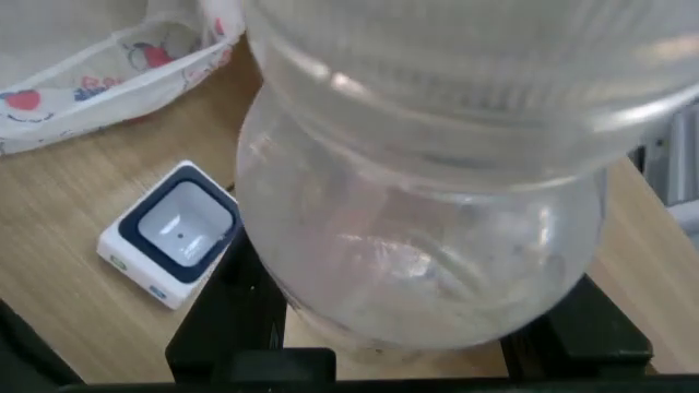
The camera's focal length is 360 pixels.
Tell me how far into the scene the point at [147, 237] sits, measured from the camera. Around 326 mm
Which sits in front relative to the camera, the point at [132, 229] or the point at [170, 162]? The point at [132, 229]
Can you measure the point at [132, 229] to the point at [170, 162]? Around 87 mm
